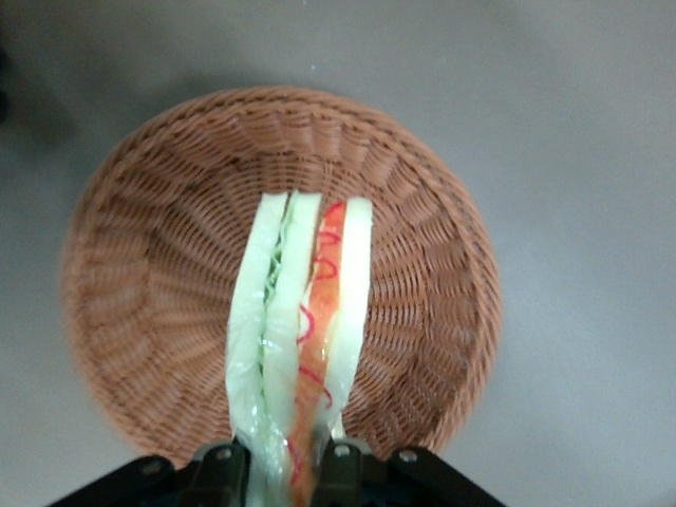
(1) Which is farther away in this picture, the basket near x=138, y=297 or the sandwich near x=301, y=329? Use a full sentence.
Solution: Comparing the basket near x=138, y=297 with the sandwich near x=301, y=329, the object at greater depth is the basket.
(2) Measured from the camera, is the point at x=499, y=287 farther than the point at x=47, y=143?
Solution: No.
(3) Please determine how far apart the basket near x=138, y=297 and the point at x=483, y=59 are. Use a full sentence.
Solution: Taking depth into account, the basket near x=138, y=297 and the point at x=483, y=59 are 309 millimeters apart.
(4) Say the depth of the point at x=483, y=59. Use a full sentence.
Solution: In this image, the depth of the point at x=483, y=59 is roughly 291 millimeters.
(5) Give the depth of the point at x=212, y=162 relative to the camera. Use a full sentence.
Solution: In camera coordinates, the point at x=212, y=162 has a depth of 288 millimeters.
